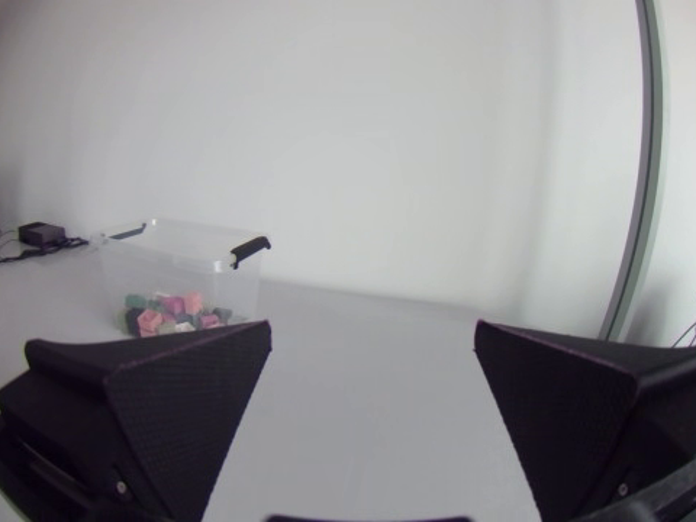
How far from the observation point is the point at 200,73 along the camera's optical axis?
2.374 feet

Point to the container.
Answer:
[181, 248]

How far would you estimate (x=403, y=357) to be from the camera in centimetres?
55.0

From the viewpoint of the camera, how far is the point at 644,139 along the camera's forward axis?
0.44 metres

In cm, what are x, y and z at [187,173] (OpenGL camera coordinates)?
(-44.1, 23.1, -80.3)

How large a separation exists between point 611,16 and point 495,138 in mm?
613

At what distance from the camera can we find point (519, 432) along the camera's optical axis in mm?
76

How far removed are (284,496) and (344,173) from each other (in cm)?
66.6

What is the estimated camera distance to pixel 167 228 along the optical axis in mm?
580

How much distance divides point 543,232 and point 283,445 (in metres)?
0.76

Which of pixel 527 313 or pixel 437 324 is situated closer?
pixel 437 324

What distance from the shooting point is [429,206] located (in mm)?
757

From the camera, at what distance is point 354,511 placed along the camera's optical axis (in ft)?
0.84

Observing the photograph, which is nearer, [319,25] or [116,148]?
[319,25]

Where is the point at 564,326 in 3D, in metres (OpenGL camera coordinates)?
(0.626, -0.203, -0.801)

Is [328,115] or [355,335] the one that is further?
[328,115]

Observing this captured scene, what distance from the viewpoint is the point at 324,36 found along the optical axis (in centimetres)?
67.0

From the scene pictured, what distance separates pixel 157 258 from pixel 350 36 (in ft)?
2.14
